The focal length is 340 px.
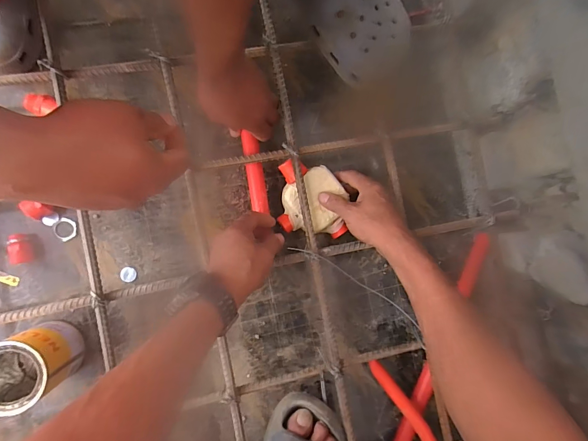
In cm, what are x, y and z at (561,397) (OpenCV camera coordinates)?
(42.2, 28.0, 53.9)

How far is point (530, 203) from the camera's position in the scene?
517mm

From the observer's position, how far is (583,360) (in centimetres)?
50.2

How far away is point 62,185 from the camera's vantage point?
0.728ft

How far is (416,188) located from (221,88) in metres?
0.354

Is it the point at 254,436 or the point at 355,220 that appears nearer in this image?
the point at 355,220

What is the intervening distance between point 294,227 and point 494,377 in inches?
11.77

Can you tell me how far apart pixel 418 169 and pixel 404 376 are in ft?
1.128

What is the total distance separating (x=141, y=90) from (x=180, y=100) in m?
0.059

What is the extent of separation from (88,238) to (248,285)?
0.230m

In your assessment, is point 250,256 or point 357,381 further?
point 357,381

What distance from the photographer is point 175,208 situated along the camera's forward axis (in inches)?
20.73

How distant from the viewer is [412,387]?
0.559m

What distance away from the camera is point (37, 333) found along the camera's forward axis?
1.396ft

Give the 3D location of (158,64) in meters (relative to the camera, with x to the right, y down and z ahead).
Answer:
(-0.189, -0.218, 0.478)

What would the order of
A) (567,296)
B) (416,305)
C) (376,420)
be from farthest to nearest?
(376,420) > (567,296) > (416,305)

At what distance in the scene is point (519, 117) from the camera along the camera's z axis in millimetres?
510

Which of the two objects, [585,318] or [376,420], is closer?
[585,318]

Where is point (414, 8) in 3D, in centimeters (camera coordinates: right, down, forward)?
(20.7, -36.4, 58.7)

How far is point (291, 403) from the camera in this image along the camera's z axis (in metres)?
0.477

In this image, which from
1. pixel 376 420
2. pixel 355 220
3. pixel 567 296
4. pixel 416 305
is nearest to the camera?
pixel 416 305

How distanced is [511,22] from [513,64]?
0.057 m

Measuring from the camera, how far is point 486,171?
57.3cm
